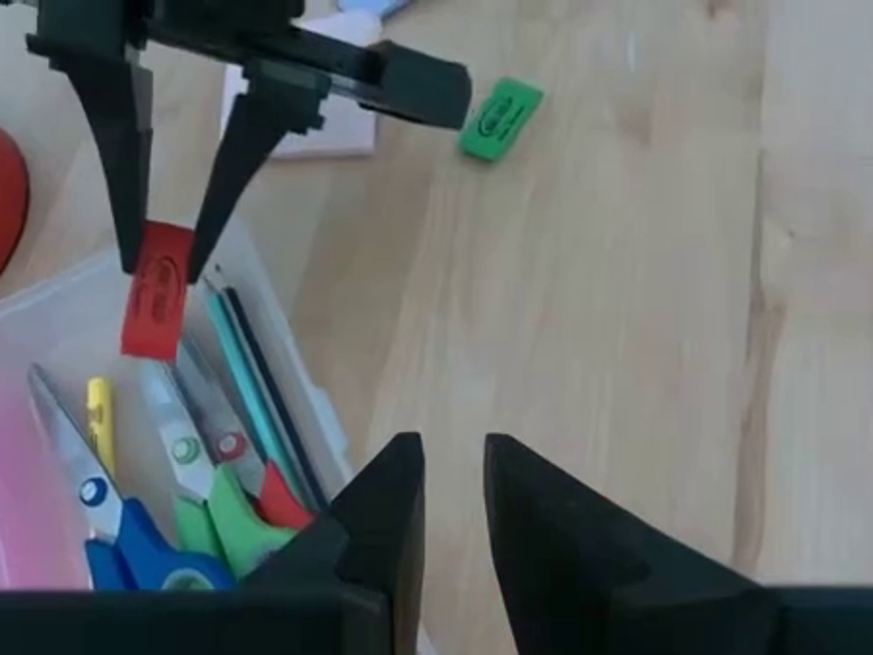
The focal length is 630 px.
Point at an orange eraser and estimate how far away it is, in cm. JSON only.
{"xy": [158, 281], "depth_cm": 22.7}
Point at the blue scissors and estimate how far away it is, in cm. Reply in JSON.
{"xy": [136, 562], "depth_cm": 21.3}
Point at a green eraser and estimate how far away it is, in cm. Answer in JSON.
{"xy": [507, 109], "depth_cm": 29.1}
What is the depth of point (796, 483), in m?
0.227
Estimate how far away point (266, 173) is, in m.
0.304
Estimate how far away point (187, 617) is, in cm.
3.5
